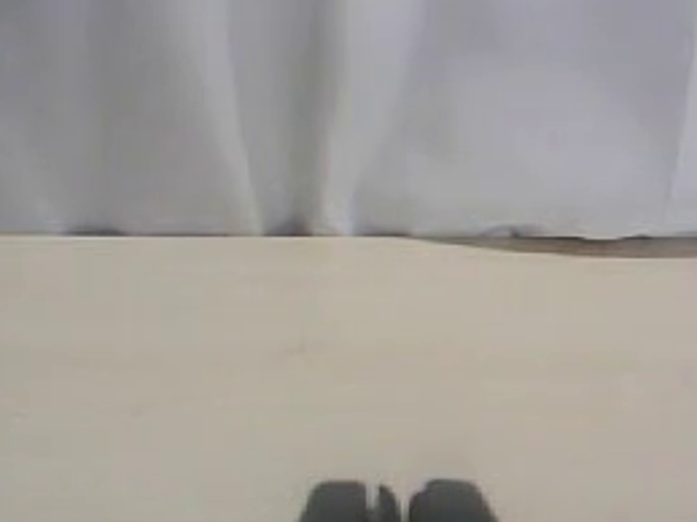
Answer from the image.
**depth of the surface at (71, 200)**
Roughly 69.3 cm

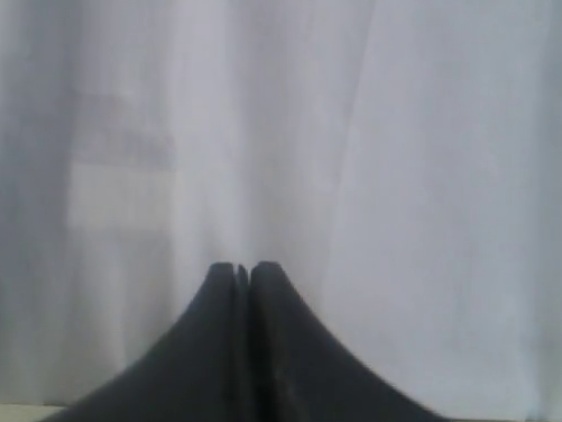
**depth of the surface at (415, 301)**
Roughly 70.6 cm

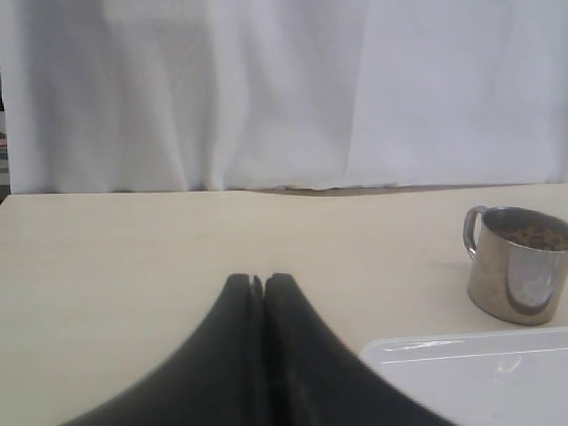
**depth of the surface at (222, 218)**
Roughly 62.9 cm

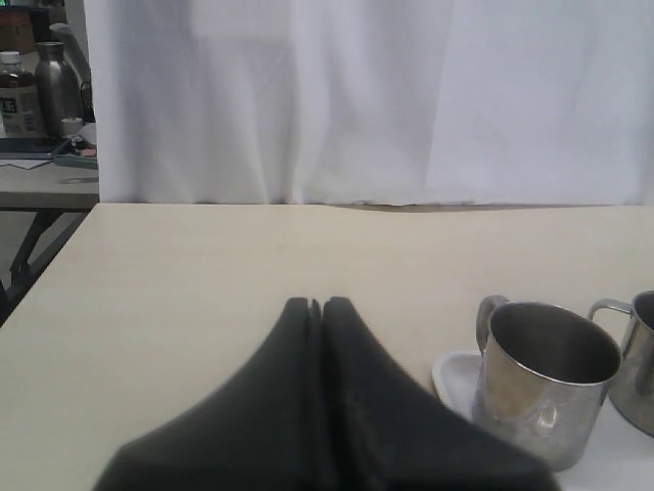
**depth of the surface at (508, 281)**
Roughly 54.5 cm

